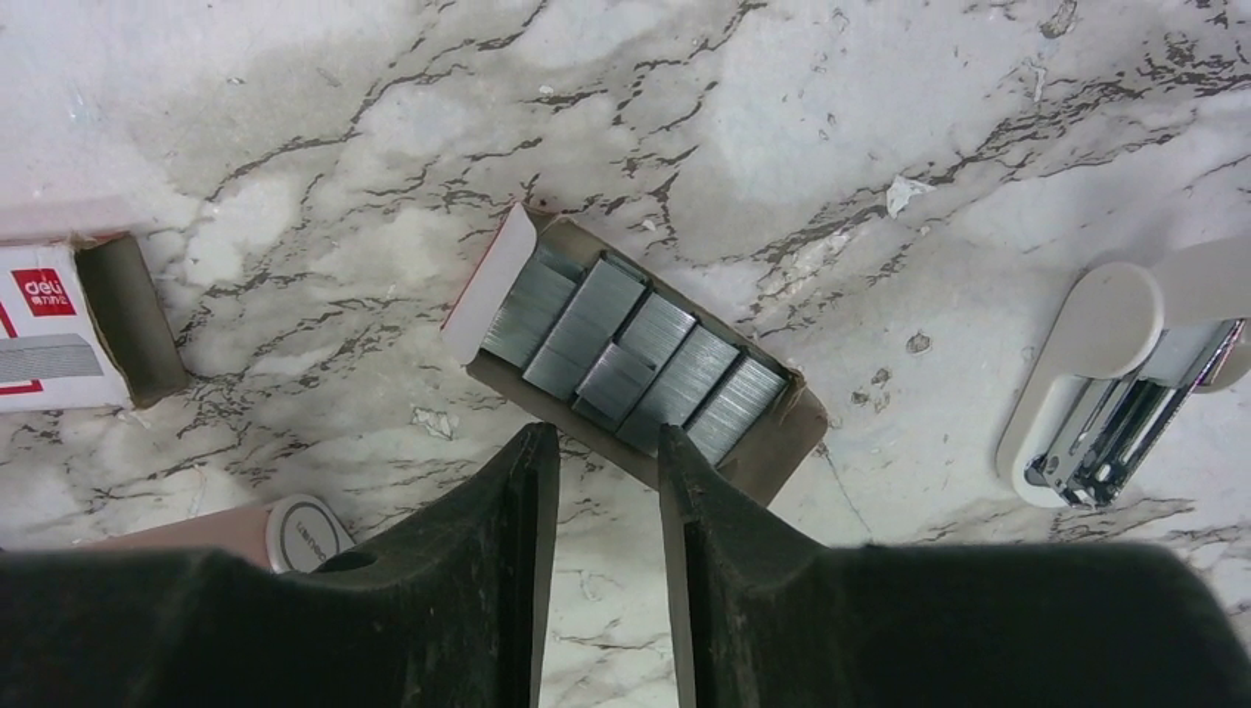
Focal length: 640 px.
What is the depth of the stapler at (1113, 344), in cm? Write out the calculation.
Real size ≈ 3.4 cm
Edges: (1068, 297), (1178, 410)
Size in pixels = sqrt((1178 - 1068)^2 + (410 - 297)^2) = 158 px
Distance from the camera = focal length * real size / size in pixels = 640 * 3.4 / 158 = 13.8 cm
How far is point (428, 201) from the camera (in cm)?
13.9
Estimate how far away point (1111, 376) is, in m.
0.137
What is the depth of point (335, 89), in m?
0.130
